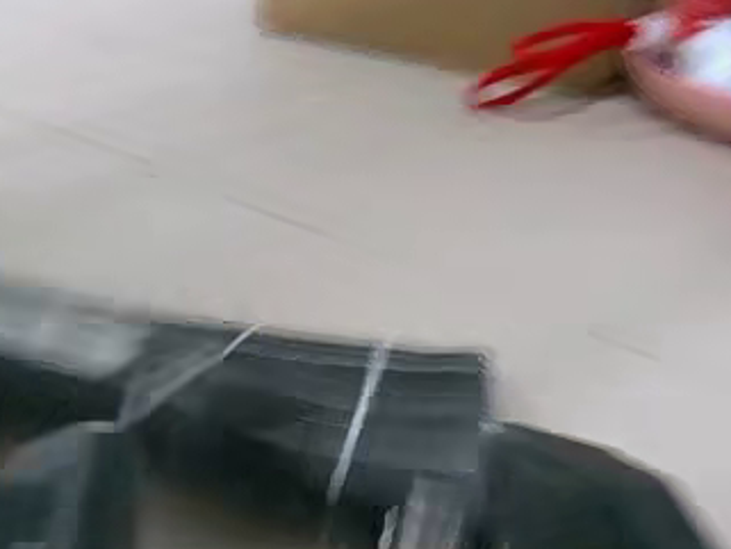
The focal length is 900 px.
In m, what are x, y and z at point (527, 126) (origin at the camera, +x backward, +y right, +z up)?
(-0.471, 0.078, 0.072)

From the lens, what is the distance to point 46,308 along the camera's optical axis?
0.728ft

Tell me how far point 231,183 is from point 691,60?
0.257 metres

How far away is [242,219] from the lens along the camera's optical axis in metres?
0.356

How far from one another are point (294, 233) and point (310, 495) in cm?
17.6

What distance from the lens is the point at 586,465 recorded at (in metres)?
0.086

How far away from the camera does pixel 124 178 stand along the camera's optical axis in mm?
379

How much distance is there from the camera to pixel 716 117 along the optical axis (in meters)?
0.474

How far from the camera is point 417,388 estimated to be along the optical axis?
20.1 centimetres

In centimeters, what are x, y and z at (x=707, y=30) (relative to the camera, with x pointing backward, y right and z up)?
(-51.5, 17.4, 12.5)

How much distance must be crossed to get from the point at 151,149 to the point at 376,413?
0.830ft

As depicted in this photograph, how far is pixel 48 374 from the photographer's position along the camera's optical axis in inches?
8.21

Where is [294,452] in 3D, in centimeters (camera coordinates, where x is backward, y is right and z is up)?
(-18.7, -1.5, -3.7)

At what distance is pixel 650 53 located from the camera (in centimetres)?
51.2

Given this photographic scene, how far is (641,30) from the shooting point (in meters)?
0.512
